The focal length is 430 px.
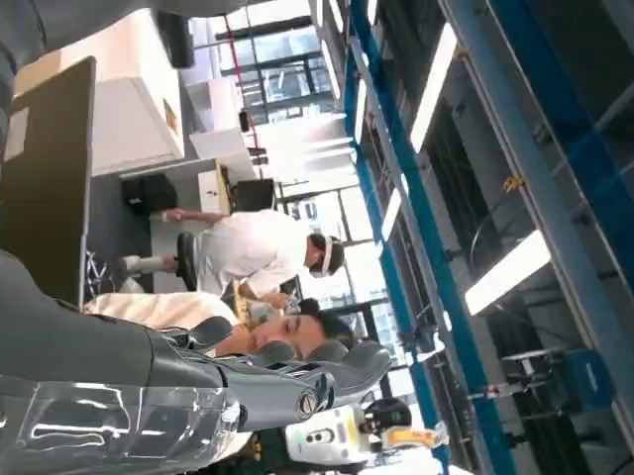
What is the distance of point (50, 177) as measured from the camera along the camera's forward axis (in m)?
0.405

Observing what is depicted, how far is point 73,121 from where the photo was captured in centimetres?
41.7

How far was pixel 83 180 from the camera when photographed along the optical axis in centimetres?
38.6

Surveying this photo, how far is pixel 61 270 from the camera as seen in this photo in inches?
14.22

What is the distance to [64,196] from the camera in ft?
1.278

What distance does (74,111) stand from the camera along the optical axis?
1.382 ft

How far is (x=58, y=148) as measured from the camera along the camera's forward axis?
0.413 meters
